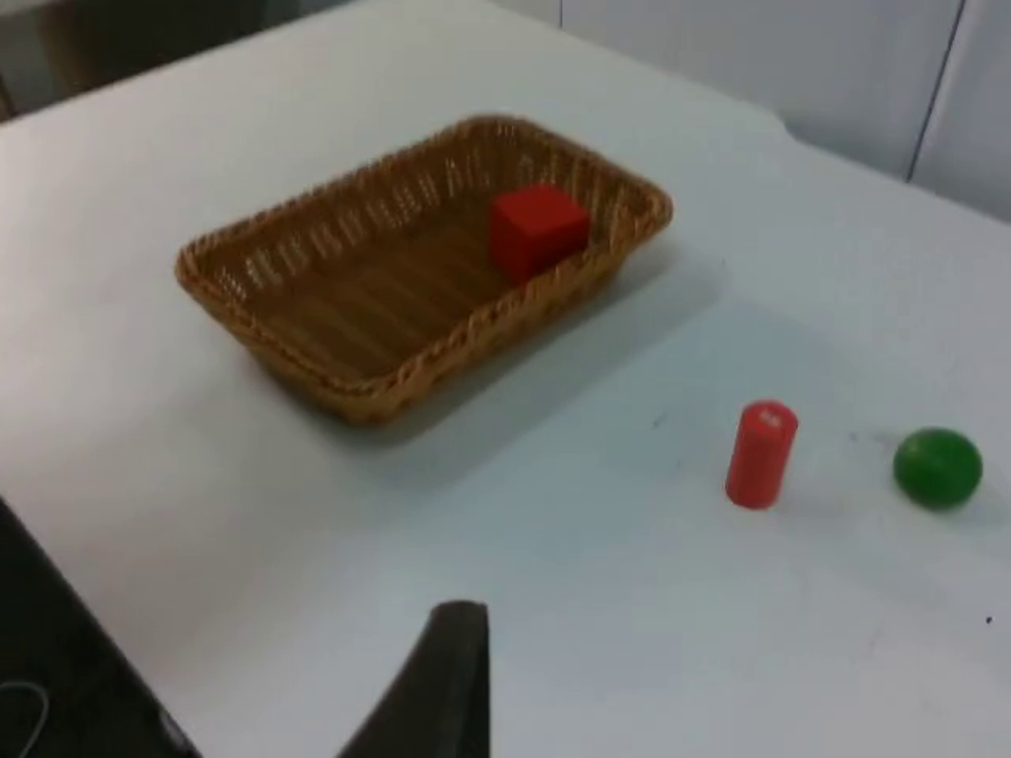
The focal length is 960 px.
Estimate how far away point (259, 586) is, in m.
0.50
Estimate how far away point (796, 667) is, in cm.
46.2
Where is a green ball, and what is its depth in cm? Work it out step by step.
Pixel: (935, 466)
Edges: (915, 501), (959, 434)
Size in the image = √((959 - 915)² + (501 - 434)²) = 80 px
Actual size ≈ 4.3 cm
Distance = focal length × actual size / size in the image = 960 × 4.3 / 80 = 51.6 cm
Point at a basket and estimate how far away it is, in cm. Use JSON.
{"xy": [364, 288], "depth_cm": 66.3}
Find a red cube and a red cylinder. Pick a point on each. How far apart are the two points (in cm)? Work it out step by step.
Red cube: at (539, 228), depth ≈ 62.0 cm
Red cylinder: at (766, 430), depth ≈ 49.5 cm
Gap across the image ≈ 17.0 cm
Depth gap = 62.0 - 49.5 = 12.5 cm
Distance = √(gap across the image² + depth gap²) = √(17.0² + 12.5²) = 21.1 cm
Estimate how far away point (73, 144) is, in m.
0.83
